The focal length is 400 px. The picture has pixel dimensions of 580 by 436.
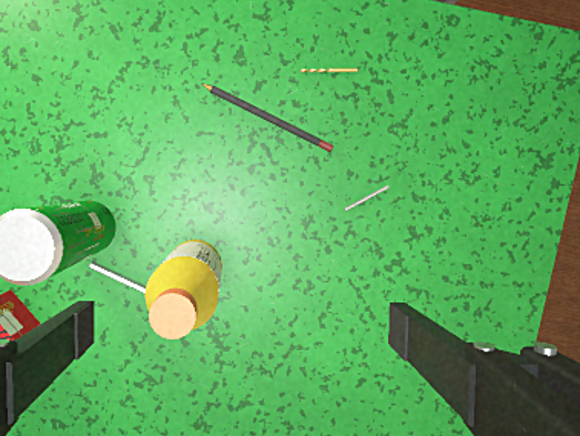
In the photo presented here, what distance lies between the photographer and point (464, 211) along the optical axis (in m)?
0.439

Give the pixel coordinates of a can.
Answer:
(46, 240)

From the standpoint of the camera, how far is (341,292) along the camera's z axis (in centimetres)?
42.9

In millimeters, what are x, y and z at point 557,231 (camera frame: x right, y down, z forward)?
(274, 12, 455)

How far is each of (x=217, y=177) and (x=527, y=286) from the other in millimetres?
343

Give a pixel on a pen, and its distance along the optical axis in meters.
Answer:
(269, 117), 0.394 meters

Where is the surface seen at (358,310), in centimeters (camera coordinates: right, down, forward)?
(6.8, 9.5, 43.3)

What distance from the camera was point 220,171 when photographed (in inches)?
15.73

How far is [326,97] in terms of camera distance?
1.339ft

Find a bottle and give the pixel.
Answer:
(183, 284)

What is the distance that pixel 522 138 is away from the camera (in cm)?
44.1

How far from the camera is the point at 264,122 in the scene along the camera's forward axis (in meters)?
0.402

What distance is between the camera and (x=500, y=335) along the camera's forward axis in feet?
1.502

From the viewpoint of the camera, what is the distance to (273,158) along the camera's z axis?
406 mm
